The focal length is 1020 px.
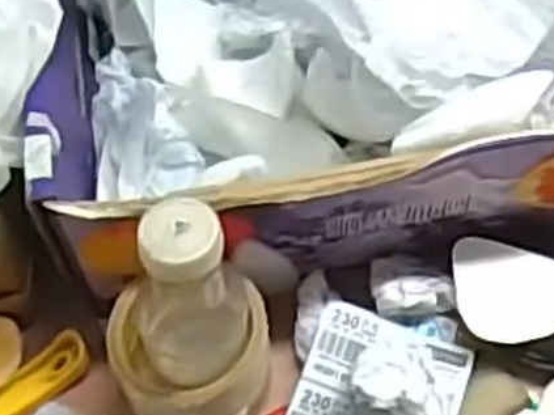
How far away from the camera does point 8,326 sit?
25.90 inches

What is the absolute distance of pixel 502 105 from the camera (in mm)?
574

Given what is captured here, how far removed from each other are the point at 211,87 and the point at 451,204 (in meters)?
0.176

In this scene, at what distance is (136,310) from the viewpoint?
1.889 ft

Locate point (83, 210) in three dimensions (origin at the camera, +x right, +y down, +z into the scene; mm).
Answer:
(-103, 0, 554)

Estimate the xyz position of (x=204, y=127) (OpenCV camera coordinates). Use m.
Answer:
(-0.047, -0.054, 0.678)

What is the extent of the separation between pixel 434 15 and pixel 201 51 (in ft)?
0.586

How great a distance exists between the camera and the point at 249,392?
607 mm

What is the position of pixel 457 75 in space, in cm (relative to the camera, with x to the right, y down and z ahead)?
(10.3, -7.5, 56.7)

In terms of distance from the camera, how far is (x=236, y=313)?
562mm

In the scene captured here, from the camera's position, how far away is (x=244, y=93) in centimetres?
66.2

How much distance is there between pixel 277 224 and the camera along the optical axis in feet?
1.951

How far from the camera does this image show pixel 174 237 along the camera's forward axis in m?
0.489

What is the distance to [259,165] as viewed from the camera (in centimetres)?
61.6
